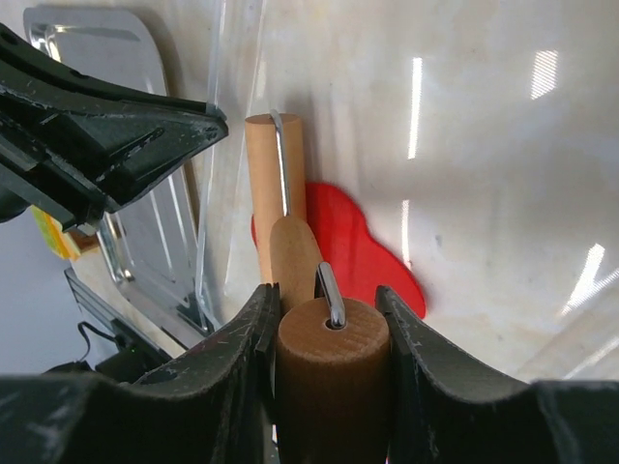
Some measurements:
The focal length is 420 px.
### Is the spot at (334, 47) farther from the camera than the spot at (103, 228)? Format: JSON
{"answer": false}

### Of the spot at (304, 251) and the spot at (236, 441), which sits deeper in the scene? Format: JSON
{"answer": "spot at (304, 251)"}

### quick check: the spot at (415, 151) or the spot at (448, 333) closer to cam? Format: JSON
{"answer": "spot at (415, 151)"}

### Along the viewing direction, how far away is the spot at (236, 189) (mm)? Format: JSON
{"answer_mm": 307}

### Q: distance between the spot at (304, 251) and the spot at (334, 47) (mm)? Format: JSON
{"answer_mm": 100}

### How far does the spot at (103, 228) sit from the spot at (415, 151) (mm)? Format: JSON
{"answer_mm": 475}

